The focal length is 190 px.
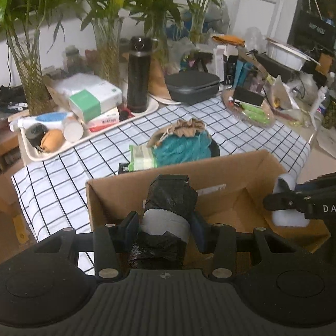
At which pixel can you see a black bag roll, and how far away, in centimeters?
[166, 207], 13.8 centimeters

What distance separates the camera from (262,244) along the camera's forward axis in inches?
2.99

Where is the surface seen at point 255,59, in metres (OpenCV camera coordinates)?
(0.419, -0.522, 0.744)

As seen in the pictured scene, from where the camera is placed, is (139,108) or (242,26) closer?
(139,108)

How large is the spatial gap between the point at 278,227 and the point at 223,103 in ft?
1.844

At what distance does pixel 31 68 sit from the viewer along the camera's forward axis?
38.4 centimetres

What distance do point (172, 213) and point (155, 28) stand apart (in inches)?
28.72

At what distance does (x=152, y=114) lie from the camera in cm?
59.0

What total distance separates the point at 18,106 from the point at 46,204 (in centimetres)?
51.8

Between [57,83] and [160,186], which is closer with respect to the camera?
[160,186]

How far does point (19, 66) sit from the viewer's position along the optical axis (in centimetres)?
35.6

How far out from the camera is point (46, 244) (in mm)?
70

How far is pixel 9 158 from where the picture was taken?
2.118 feet

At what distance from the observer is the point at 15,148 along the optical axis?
647 mm

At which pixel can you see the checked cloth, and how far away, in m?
(63, 181), 0.383 m

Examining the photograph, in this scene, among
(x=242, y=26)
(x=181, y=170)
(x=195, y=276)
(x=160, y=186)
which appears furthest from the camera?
(x=242, y=26)

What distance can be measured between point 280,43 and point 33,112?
3.440 feet

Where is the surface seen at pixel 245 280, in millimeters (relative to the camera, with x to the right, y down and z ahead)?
(27, 38, 53)

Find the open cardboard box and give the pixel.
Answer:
(239, 165)

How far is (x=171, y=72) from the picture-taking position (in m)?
0.805
